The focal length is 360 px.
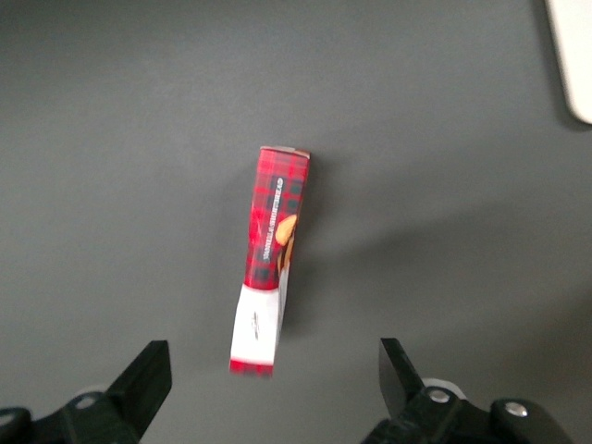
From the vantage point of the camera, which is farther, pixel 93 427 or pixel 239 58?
pixel 239 58

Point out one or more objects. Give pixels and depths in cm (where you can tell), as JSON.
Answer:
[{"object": "red cookie box", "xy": [270, 251], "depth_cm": 30.5}, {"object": "tray", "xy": [578, 66]}]

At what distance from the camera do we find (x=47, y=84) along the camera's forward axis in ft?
1.208

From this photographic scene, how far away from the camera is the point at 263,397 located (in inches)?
17.27

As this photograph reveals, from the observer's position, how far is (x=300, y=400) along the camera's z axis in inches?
17.30

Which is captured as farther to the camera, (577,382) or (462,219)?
(577,382)

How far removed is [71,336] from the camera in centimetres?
42.5

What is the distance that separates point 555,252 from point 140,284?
0.472 meters

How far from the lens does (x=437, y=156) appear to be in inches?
14.97

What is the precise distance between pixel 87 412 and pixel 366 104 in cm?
34.9

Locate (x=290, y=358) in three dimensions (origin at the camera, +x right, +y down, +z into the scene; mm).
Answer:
(-9, 157, 428)

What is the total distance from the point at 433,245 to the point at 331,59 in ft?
0.743

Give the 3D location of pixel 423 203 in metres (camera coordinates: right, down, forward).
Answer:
(0.136, -0.026, 0.390)

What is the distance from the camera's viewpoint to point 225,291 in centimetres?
41.1

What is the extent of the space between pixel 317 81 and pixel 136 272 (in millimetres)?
290

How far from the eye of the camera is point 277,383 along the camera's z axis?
17.10 inches

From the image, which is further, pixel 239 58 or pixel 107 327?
pixel 107 327

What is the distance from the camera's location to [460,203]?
1.278 feet
